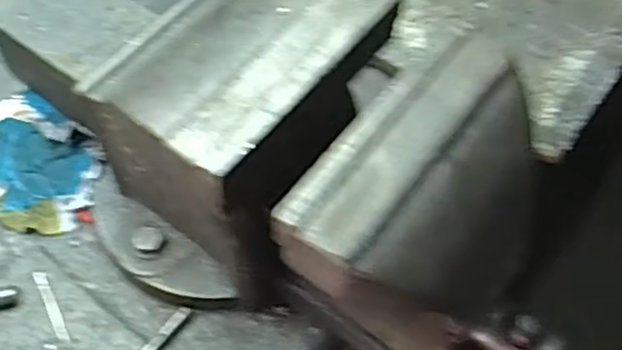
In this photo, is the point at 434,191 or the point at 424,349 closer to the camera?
the point at 434,191

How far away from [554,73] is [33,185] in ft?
1.880

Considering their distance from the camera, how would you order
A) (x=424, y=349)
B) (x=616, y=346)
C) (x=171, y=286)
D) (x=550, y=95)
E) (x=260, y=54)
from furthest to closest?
(x=616, y=346) > (x=550, y=95) > (x=171, y=286) > (x=424, y=349) > (x=260, y=54)

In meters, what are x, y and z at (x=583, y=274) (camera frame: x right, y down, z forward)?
(0.535, 0.194, 1.356)

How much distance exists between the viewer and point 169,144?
0.418 metres

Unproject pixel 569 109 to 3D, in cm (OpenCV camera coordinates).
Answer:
(27.8, -7.1, 74.0)

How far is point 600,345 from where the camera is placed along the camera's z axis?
4.249 feet

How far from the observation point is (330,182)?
39.8 cm

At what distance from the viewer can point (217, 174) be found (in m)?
0.401

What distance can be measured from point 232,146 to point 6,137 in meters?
0.429

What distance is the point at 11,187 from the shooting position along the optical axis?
27.74 inches

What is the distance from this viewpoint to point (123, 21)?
634mm

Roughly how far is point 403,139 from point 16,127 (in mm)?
494

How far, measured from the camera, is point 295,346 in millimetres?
622

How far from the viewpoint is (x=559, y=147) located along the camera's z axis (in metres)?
0.724

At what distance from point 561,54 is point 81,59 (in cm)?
51.9

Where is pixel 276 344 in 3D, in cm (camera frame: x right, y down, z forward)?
(-3.1, 15.2, 62.2)

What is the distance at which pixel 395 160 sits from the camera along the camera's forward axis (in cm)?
40.6

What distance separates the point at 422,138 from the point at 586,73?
0.438 metres

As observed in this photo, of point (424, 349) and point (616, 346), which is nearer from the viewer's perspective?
point (424, 349)

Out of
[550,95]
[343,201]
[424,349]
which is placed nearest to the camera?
[343,201]

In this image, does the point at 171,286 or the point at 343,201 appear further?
the point at 171,286

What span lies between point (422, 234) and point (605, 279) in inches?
42.32
